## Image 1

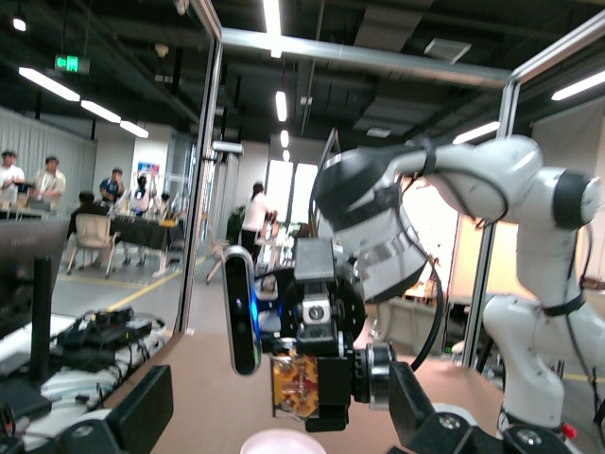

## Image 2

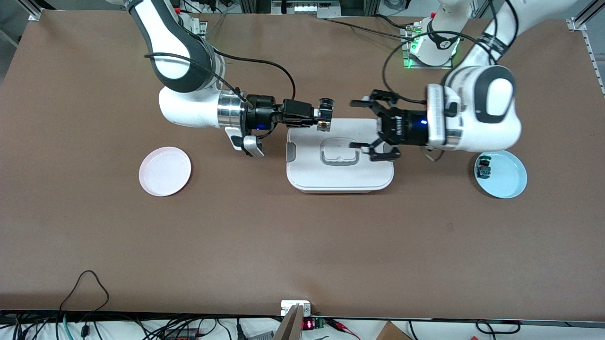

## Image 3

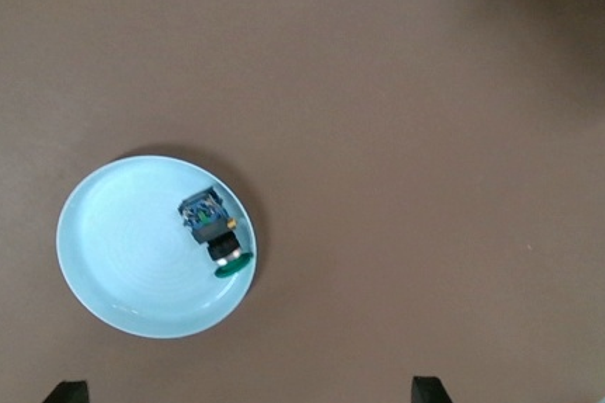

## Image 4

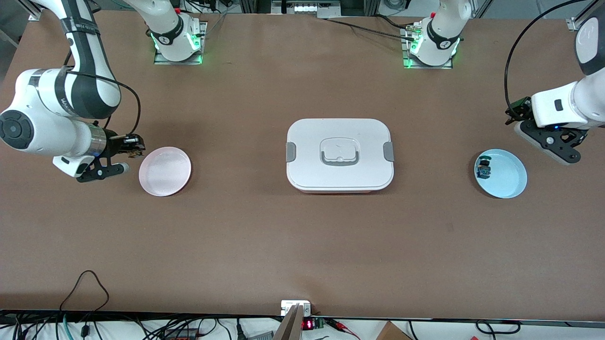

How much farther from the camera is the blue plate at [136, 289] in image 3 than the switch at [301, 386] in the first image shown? 301 mm
